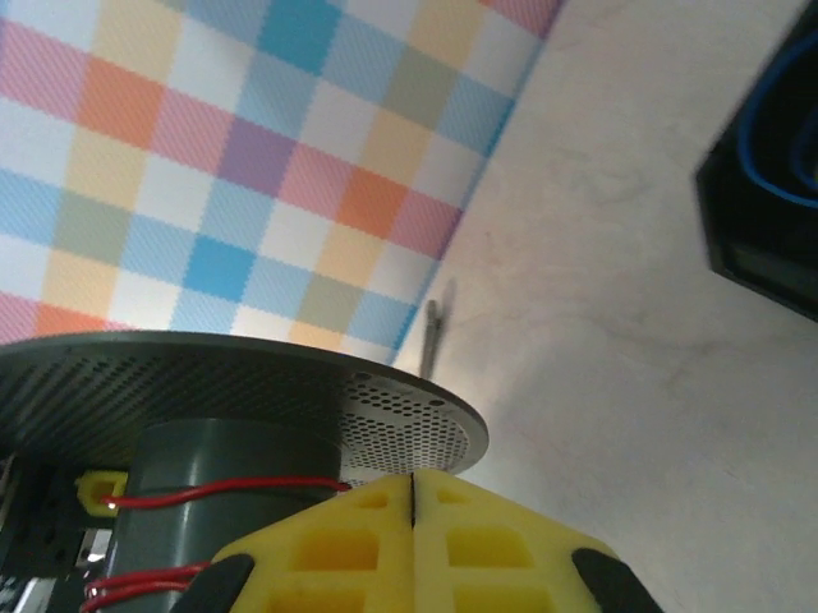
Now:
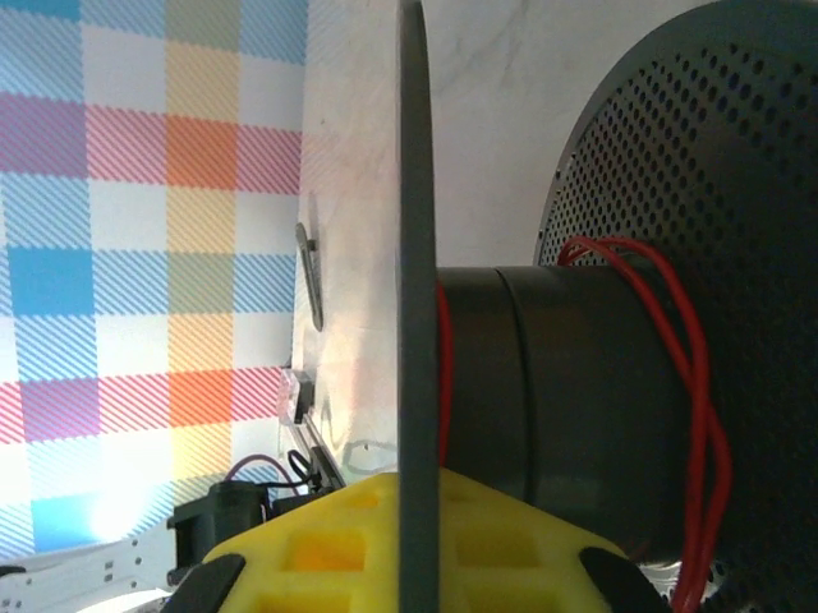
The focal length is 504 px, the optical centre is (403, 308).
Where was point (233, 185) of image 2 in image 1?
[385, 235]
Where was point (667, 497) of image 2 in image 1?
out of view
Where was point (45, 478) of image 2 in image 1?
hidden
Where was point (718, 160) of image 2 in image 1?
out of view
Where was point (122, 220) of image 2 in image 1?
[288, 238]
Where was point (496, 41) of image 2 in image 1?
[673, 348]
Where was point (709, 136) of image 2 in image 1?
out of view
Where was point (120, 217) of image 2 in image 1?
[288, 235]
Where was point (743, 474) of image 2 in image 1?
out of view
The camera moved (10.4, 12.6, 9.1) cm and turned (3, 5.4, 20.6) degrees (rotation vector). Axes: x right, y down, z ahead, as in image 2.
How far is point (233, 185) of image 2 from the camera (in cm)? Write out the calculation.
In image 1: (385, 235)
Lens distortion: small
Without the rotation = (385, 235) rotated by (-3, -5.4, -20.6) degrees = (318, 280)
Shift in y = 280 - 185 = 95 px
Pixels from centre = 280 - 308 = -28 px
Depth = (focal length * move down - pixels from centre * move ahead) / shift = (504 * 12.6 - (-28) * 9.1) / 95 = (6350.4 - (-254.8)) / 95 = 6605.2 / 95 = 69.5 cm
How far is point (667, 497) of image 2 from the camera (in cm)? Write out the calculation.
In image 1: out of view, so can't triangulate
Estimated depth ~ 11.0 cm
